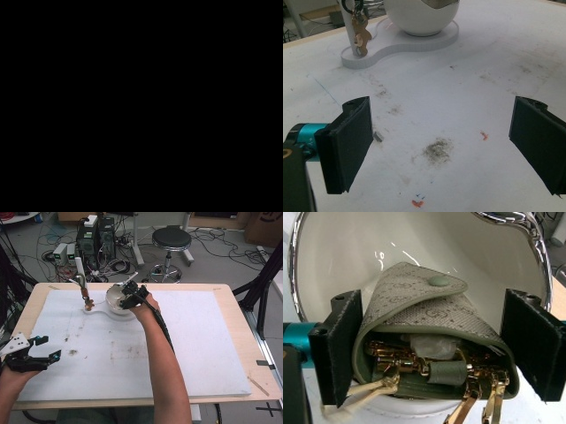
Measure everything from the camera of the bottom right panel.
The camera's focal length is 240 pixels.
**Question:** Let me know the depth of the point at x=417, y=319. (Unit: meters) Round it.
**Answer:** 0.08 meters.

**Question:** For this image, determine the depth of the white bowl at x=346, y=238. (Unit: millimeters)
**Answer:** 136 millimeters.

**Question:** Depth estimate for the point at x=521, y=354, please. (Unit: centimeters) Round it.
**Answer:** 9 centimeters.

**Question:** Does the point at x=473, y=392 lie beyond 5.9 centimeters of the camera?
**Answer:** Yep.

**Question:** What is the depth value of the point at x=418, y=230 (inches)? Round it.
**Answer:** 6 inches.

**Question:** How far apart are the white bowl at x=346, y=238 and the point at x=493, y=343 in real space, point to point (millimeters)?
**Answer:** 101 millimeters.

